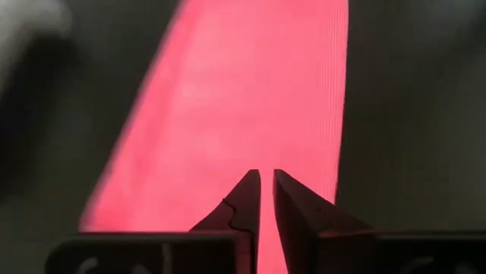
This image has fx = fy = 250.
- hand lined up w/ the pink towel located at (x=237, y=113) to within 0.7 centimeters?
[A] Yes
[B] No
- [B]
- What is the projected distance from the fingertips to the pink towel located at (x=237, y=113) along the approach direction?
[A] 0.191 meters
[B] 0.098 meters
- [B]
